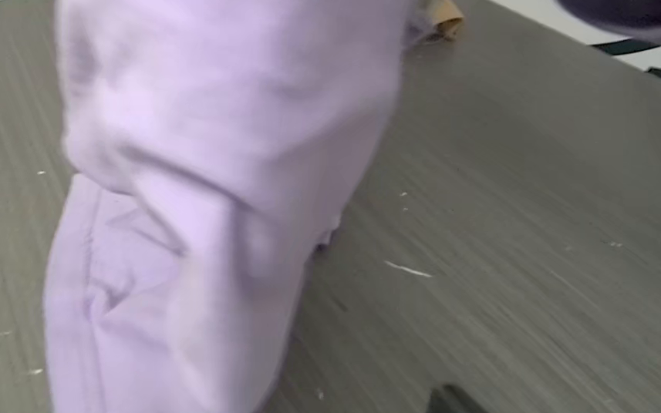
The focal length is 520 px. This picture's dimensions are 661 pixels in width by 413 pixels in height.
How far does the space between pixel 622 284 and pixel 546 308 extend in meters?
0.05

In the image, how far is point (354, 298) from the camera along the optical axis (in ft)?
0.91

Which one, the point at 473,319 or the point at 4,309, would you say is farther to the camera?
the point at 473,319

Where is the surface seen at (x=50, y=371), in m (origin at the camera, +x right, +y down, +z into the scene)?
(-0.121, 0.068, 0.216)

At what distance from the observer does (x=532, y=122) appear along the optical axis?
0.42 meters

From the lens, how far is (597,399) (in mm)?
269

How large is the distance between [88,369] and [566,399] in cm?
20.4

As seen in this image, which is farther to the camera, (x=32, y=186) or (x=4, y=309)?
(x=32, y=186)

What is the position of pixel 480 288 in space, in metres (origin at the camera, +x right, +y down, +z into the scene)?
(0.070, 0.036, 0.299)

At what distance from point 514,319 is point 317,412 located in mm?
110

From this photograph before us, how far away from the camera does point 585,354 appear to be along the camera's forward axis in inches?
11.18

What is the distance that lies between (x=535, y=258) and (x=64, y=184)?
0.27m

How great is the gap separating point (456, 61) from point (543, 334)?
253 millimetres

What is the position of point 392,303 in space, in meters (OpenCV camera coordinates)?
(0.027, 0.042, 0.281)

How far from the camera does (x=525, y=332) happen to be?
0.29 meters

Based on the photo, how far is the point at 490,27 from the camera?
533 millimetres

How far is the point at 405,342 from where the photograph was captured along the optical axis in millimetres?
268

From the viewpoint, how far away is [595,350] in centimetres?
28.7

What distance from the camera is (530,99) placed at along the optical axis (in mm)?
443
